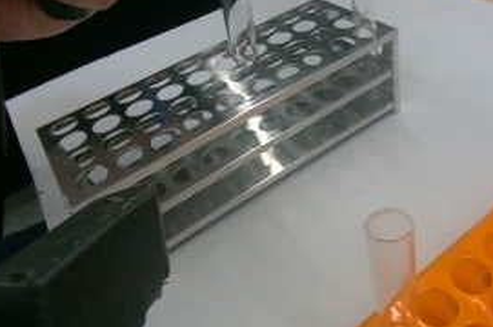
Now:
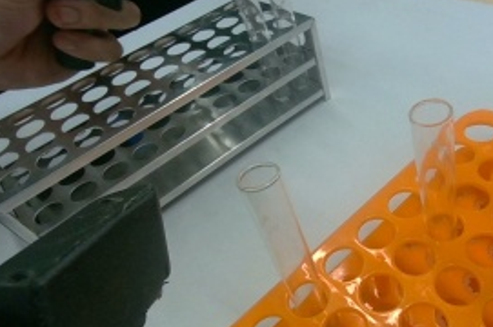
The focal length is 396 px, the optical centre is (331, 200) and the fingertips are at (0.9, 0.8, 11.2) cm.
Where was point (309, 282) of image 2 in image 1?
[403, 324]
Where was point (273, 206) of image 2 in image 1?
[393, 252]
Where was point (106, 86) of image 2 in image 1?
[181, 84]
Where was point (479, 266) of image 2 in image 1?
out of view
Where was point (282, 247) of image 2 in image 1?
[390, 290]
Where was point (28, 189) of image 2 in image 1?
[107, 189]
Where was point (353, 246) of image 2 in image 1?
[447, 288]
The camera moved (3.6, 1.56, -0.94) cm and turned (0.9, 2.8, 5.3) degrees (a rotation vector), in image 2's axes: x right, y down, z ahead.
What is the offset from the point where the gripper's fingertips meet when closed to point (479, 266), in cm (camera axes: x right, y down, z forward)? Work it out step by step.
In image 1: out of view, so can't triangulate
Estimated depth ≈ 16.7 cm
Right of the camera = (x − centre x) × depth / focal length = (479 − 331) × 16.7 / 396 = 6.2 cm
Down from the camera = (y − centre y) × depth / focal length = (266 − 200) × 16.7 / 396 = 2.8 cm
From the fingertips = (right, down, depth) − fingertips = (6.2, 2.8, 16.7) − (0.9, 0.8, 11.2) = (5.3, 2.0, 5.5) cm
Is that point where the fingertips would close? no
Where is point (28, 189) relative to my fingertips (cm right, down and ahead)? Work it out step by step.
In image 1: (107, 189)
Lens distortion: small
With the camera's turn undone = (107, 189) rotated by (-0.9, -2.8, -5.3) degrees = (81, 217)
Shift in x = 81 − 28 = 53 px
Pixels from centre = 81 − 331 = -250 px
Depth = (focal length × move right − pixels from centre × move ahead) / shift = (396 × 3.6 − (-250) × (-0.94)) / 53 = (1425.6 − 235) / 53 = 1190.6 / 53 = 22.5 cm
Right of the camera ≈ -17.4 cm
Down from the camera ≈ -0.6 cm
From the fingertips = (right, down, depth) − fingertips = (-17.4, -0.6, 22.5) − (0.9, 0.8, 11.2) = (-18.3, -1.4, 11.3) cm
Is that point where the fingertips would close? no
